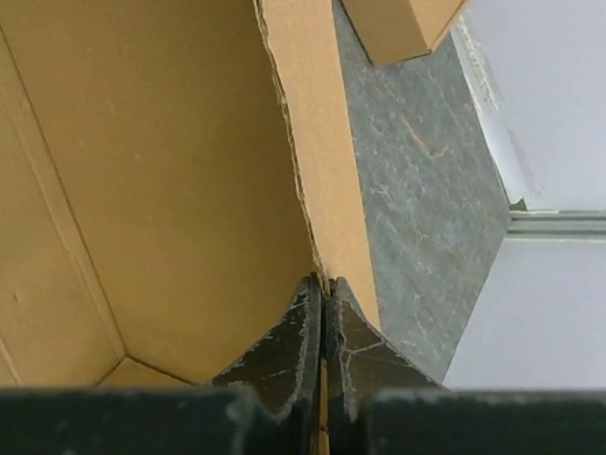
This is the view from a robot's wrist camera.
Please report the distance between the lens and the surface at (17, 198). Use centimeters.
25.1

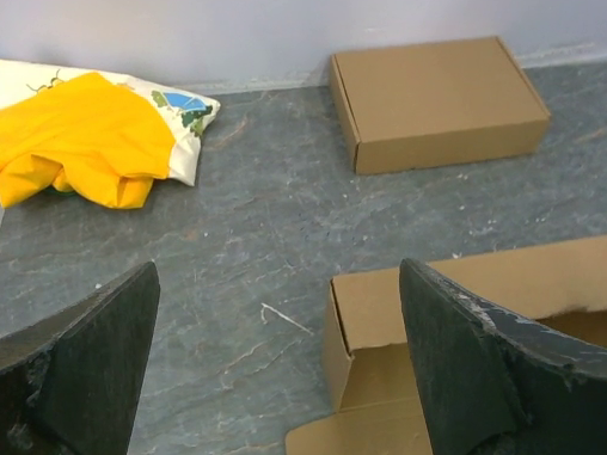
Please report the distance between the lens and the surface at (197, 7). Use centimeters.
62.4

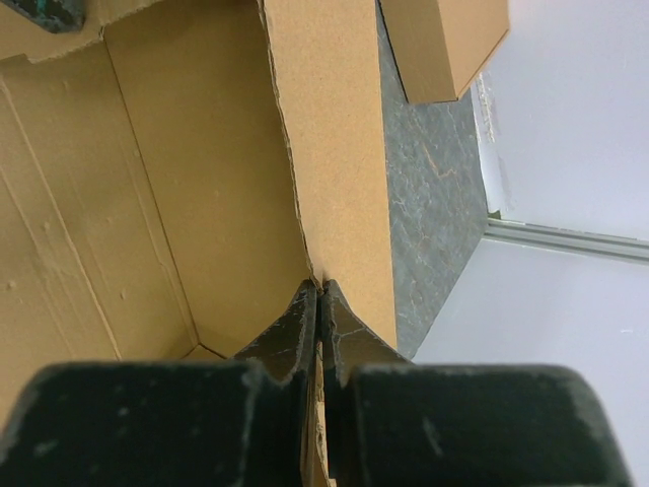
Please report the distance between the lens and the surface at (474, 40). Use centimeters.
45.8

